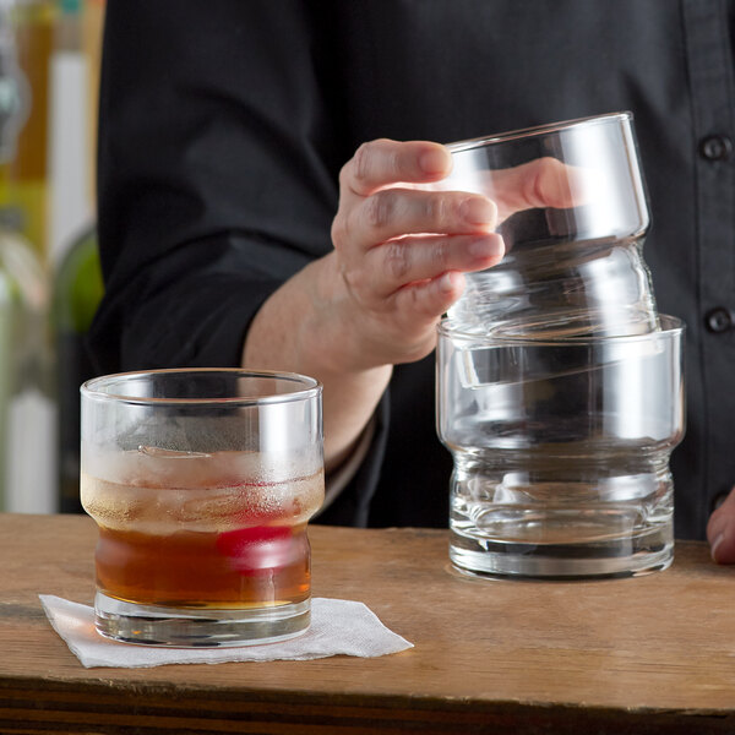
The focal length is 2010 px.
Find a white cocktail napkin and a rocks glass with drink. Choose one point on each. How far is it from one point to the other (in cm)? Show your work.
White cocktail napkin: at (317, 642), depth ≈ 70.6 cm
Rocks glass with drink: at (201, 504), depth ≈ 70.4 cm
Offset in the image plane ≈ 6.3 cm
Depth offset = 70.6 − 70.4 = 0.2 cm
Straight-line distance = √(offset in the image plane² + depth offset²) = √(6.3² + 0.2²) = 6.3 cm
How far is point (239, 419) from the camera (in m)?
0.71
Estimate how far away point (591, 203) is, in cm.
79.2
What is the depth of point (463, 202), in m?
0.78
